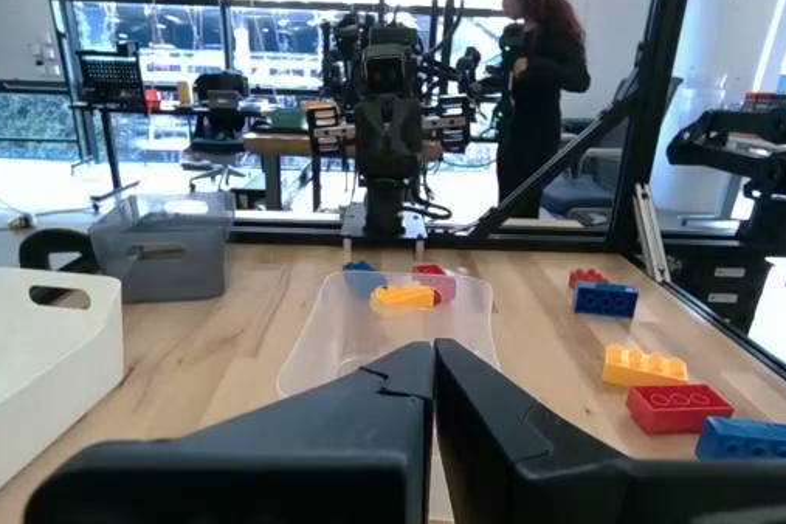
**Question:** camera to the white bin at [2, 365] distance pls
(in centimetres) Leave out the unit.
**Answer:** 41.4

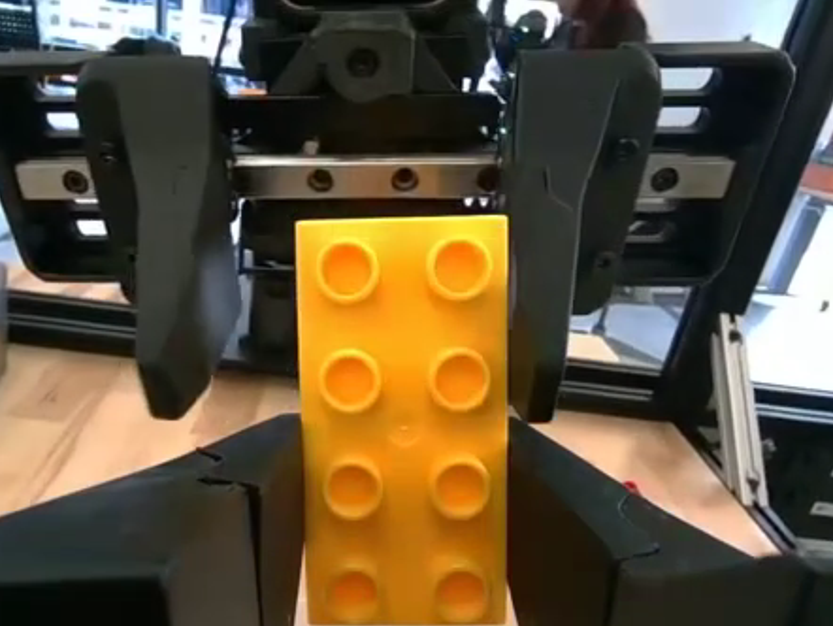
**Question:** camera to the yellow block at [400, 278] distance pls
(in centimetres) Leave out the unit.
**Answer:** 9.6

